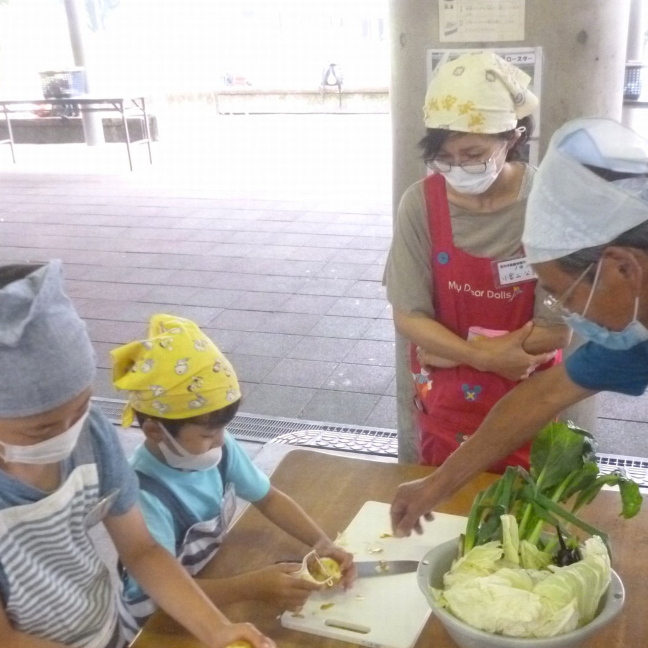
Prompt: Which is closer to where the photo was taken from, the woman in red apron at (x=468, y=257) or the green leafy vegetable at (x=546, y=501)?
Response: the green leafy vegetable

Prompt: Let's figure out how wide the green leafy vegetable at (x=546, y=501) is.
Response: 17 centimetres

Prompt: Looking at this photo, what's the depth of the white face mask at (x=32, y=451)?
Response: 157 centimetres

